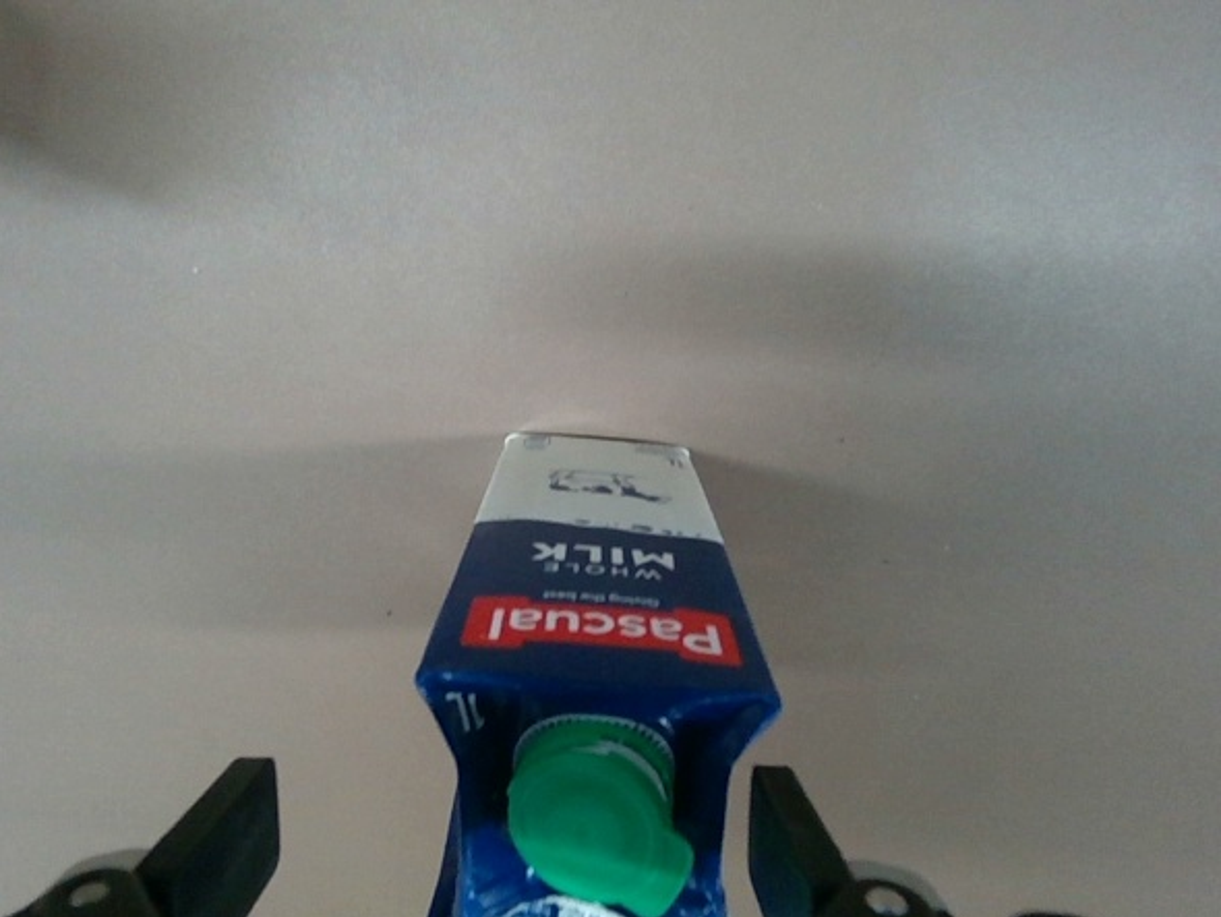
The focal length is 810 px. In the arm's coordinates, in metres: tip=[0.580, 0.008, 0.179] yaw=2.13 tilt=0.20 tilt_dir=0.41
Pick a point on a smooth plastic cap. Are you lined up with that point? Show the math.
Smooth plastic cap: at (592, 777)
Where the gripper would land: (514, 808)
Offset right in the picture ≈ 0.016 m
Offset up in the picture ≈ 0.018 m
Picture right, in the arm's axes = (cos(yaw), sin(yaw)) = (cos(2.13), sin(2.13)) = (-0.531, 0.848)
Picture up, in the arm's axes = (-sin(yaw), cos(yaw)) = (-0.848, -0.531)
Move = offset right × picture right + offset up × picture up = 0.016 × (-0.531, 0.848) + 0.018 × (-0.848, -0.531) = (-0.024, 0.004) m
Goal = tip + move = (0.580, 0.008) + (-0.024, 0.004) = (0.556, 0.012) m
Distance to move = √((-0.024)² + 0.004²) = 0.024 m
Lined up (within 0.02 m)? 0.024 ≥ 0.02, so no
